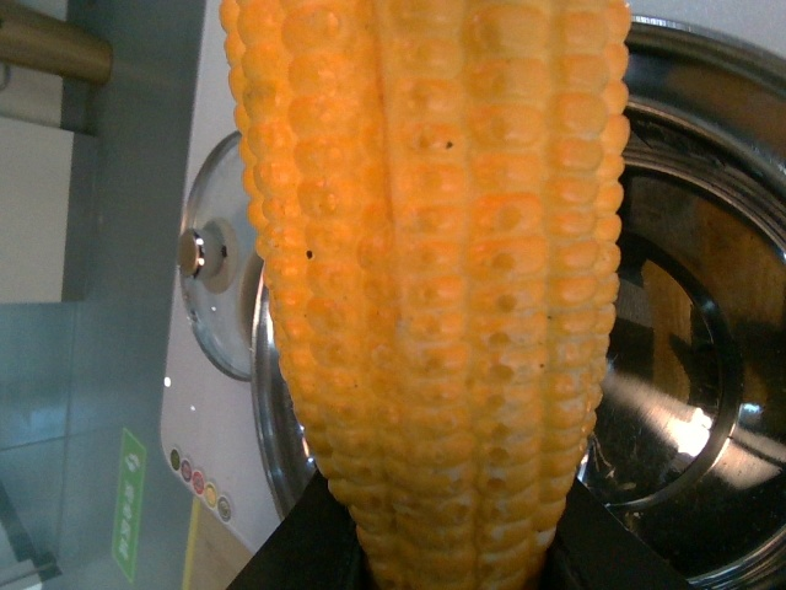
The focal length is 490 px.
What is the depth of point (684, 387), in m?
0.207
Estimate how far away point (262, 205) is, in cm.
6.3
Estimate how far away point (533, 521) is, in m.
0.063
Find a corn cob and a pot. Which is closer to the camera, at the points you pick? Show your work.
Corn cob: pixel (430, 283), depth ≈ 5.5 cm
Pot: pixel (688, 370), depth ≈ 20.6 cm
Compare the depths: 5.5 < 20.6
Closer: corn cob
